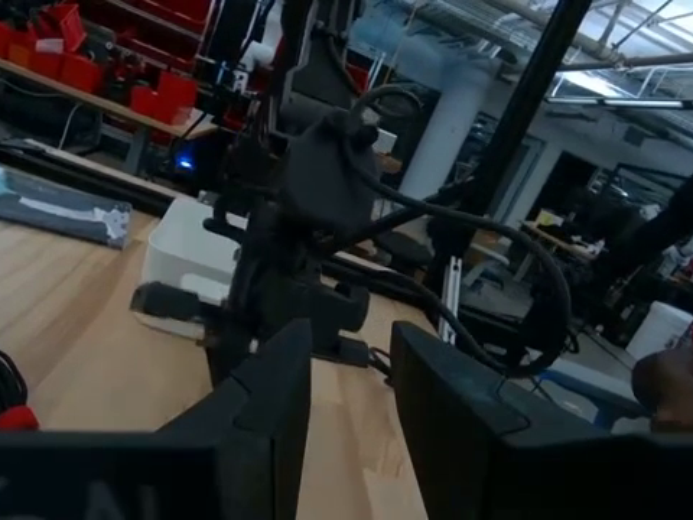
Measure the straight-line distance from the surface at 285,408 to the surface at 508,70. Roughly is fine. 505 cm
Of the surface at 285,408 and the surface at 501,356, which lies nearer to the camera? the surface at 285,408
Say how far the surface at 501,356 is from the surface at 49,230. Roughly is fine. 75 cm
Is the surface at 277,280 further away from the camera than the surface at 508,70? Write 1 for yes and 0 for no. 0
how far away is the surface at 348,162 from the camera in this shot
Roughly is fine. 29 cm
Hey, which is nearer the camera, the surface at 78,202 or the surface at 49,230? the surface at 49,230
